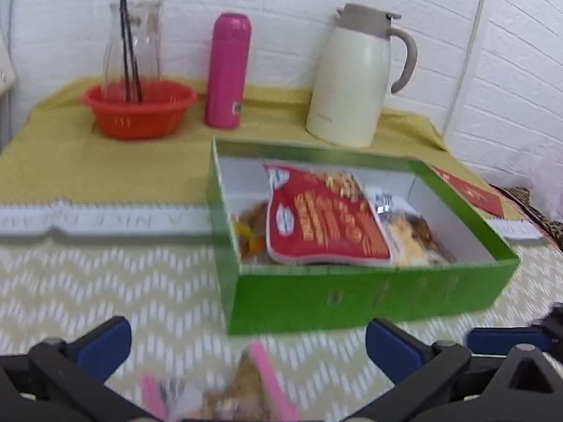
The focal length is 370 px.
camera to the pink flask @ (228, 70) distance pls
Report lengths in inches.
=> 21.8 in or so.
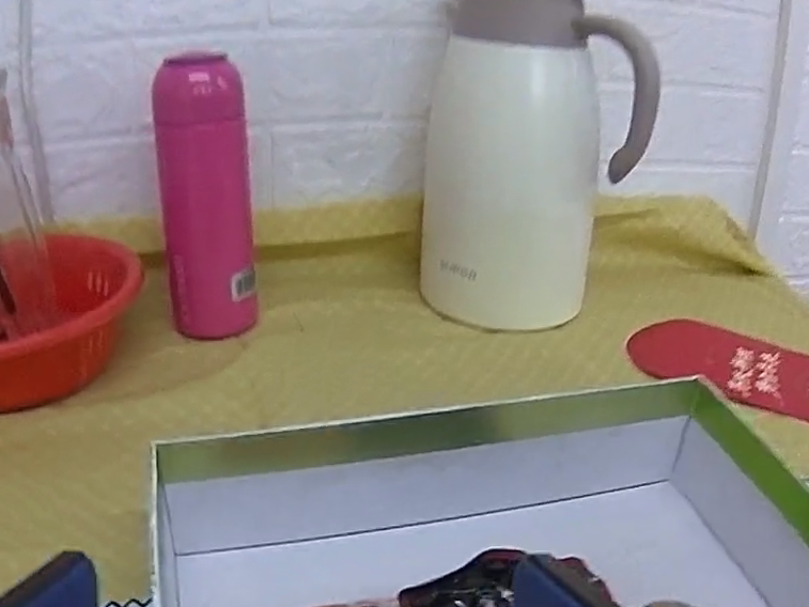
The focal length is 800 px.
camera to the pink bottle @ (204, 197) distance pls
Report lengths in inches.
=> 20.5 in or so.
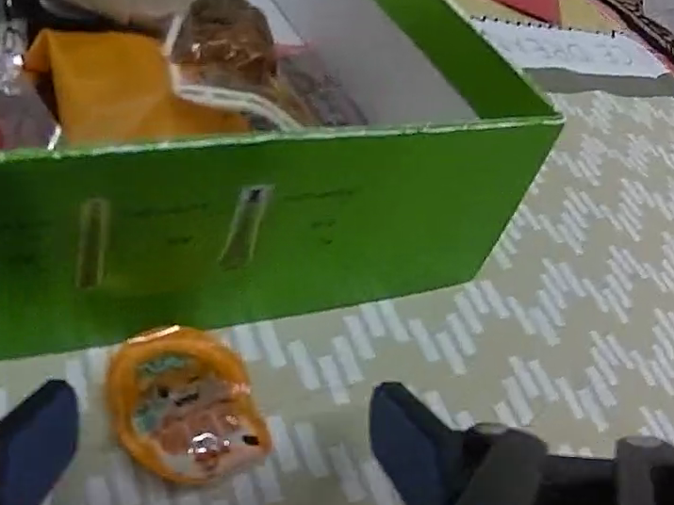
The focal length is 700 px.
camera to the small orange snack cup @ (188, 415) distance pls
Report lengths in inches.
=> 6.2 in or so.
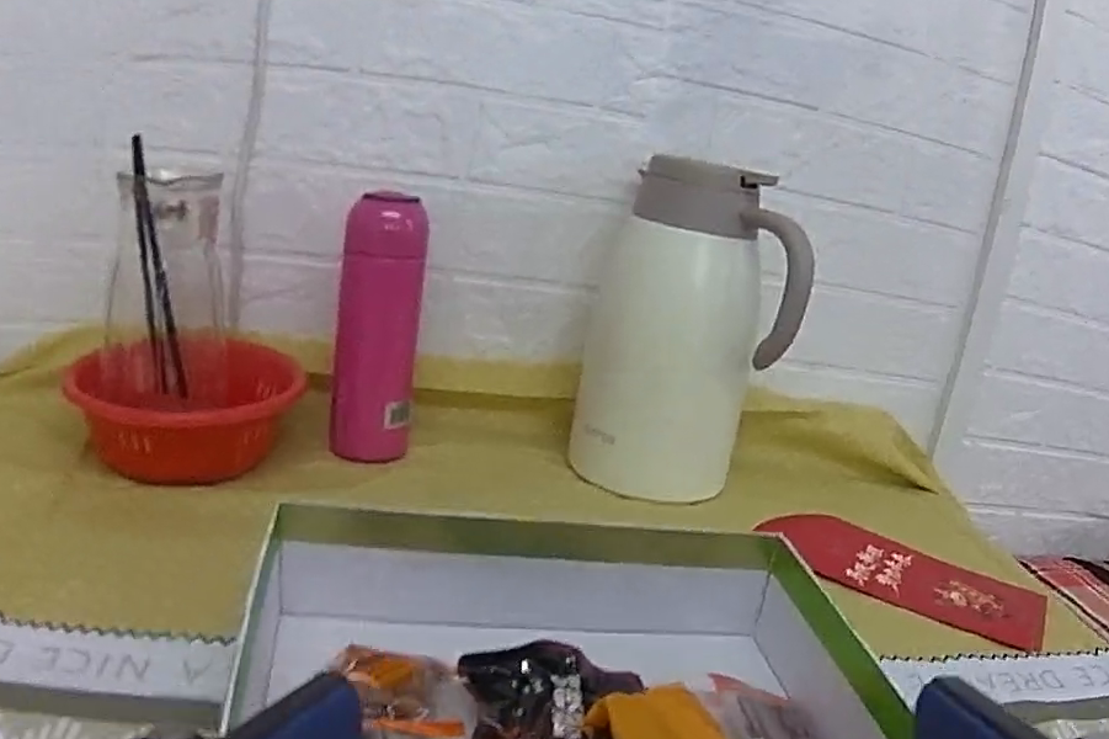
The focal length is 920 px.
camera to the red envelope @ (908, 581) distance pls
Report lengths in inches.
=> 25.5 in or so.
